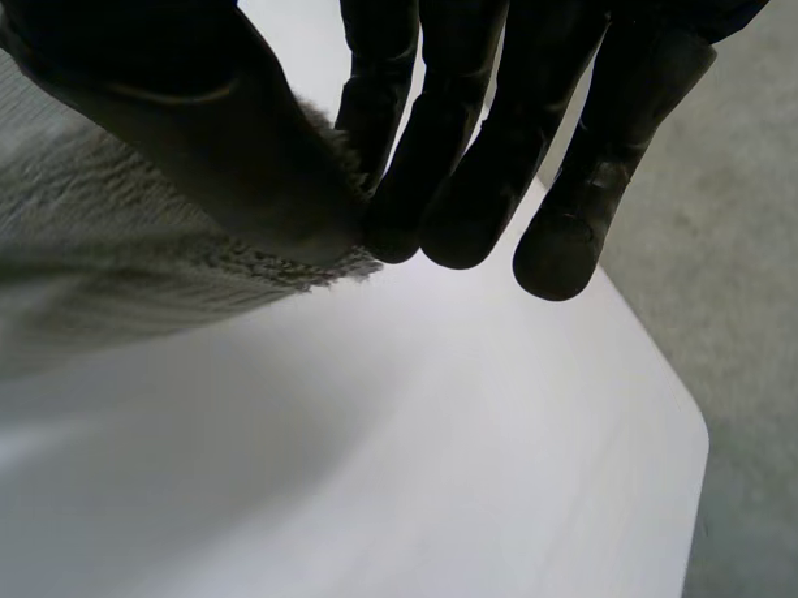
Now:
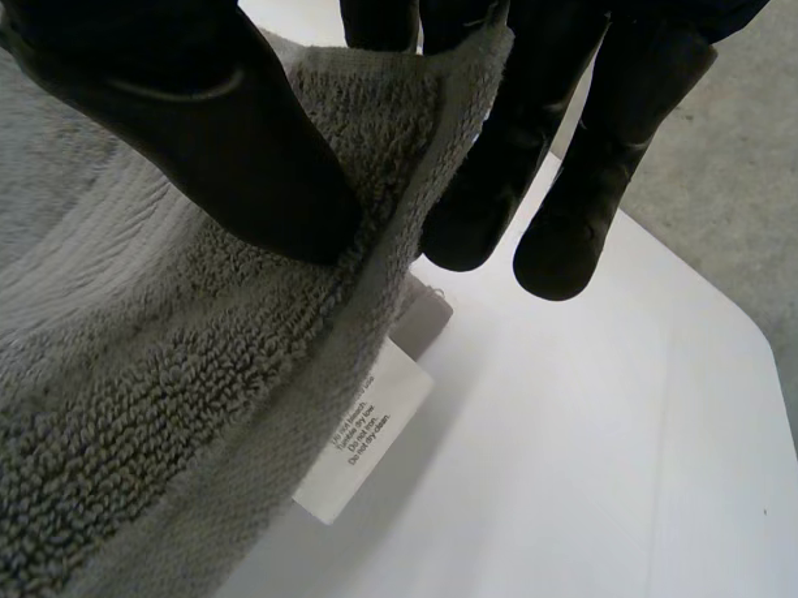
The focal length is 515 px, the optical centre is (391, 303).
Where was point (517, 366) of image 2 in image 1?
[481, 419]
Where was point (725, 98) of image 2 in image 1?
[727, 225]
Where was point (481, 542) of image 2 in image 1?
[417, 543]
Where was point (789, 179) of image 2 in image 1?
[762, 307]
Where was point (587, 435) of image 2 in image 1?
[519, 485]
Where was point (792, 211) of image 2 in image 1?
[757, 334]
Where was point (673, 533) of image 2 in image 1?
[561, 572]
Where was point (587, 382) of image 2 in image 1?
[533, 443]
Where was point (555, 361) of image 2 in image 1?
[512, 421]
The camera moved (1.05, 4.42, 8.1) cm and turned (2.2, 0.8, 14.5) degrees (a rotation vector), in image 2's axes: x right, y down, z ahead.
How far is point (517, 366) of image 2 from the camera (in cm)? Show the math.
In image 1: (481, 419)
Lens distortion: small
With the camera's turn undone = (481, 419) rotated by (-2.2, -0.8, -14.5) degrees = (503, 414)
Parallax in y = 414 − 366 = 48 px
Pixels from centre = 414 − 303 = 111 px
Depth = (focal length × move down − pixels from centre × move ahead) ÷ parallax = (515 × 4.42 − 111 × 8.1) ÷ 48 = (2276.3 − 899.1) ÷ 48 = 1377.2 ÷ 48 = 28.7 cm
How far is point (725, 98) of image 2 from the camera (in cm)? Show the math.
In image 1: (727, 225)
Lens distortion: small
With the camera's turn undone = (727, 225) rotated by (-2.2, -0.8, -14.5) degrees = (687, 166)
Parallax in y = 166 − 98 = 68 px
Pixels from centre = 166 − 303 = -137 px
Depth = (focal length × move down − pixels from centre × move ahead) ÷ parallax = (515 × 4.42 − (-137) × 8.1) ÷ 68 = (2276.3 − (-1109.7)) ÷ 68 = 3386 ÷ 68 = 49.8 cm
